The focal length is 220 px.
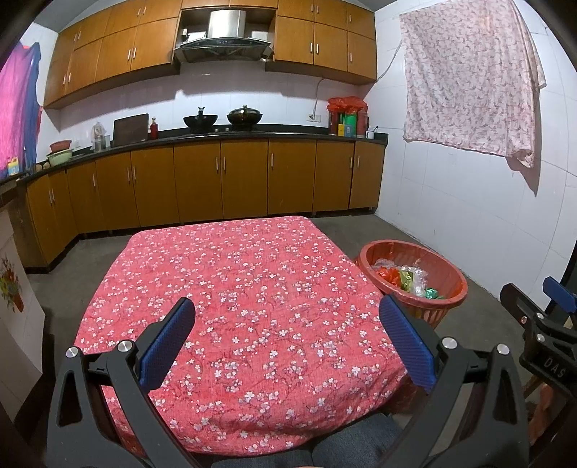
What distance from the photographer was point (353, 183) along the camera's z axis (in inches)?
77.38

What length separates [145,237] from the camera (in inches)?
20.31

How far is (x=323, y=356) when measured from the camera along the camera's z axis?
0.245 m

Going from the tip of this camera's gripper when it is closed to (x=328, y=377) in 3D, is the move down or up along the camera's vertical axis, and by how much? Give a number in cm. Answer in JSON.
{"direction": "down", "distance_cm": 13.3}

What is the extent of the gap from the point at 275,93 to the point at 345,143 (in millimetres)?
903

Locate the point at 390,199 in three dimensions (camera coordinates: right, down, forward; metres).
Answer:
(0.972, -0.325, 1.943)

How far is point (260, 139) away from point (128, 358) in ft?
5.692

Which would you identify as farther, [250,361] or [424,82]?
[424,82]

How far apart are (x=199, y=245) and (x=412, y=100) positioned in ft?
6.338

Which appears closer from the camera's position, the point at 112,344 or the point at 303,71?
the point at 112,344

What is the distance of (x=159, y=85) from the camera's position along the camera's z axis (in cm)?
156.2

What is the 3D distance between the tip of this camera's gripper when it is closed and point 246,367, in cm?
16.3

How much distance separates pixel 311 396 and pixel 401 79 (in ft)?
7.407

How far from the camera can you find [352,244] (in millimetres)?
1575

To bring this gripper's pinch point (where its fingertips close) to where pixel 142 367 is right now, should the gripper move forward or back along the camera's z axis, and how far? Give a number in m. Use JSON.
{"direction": "back", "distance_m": 0.074}

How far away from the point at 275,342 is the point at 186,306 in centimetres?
19.9

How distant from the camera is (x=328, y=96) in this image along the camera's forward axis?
2074 mm

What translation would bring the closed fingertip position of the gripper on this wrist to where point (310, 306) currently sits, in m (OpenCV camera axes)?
(0.035, 0.079, 0.198)

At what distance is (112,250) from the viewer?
4.413 ft

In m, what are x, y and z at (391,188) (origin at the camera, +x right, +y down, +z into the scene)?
(0.975, -0.428, 1.911)

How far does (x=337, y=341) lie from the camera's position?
268 mm

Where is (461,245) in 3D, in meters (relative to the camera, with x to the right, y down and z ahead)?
(1.214, 0.084, 1.209)

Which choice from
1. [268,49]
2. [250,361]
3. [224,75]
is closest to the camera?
[250,361]

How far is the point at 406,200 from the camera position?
1.730 m

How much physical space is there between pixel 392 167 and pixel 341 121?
2.413 feet

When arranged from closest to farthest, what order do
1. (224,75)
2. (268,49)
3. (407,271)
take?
(407,271) < (268,49) < (224,75)

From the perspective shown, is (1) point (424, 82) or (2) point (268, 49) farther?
(2) point (268, 49)
